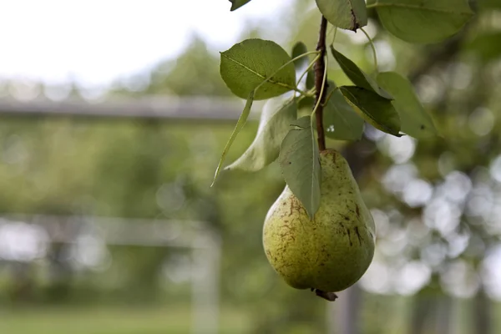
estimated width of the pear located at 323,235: 73 millimeters
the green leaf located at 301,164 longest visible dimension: 61 millimeters
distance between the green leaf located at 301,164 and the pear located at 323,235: 53 millimeters
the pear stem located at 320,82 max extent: 90 millimeters
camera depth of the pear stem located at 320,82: 627 millimeters
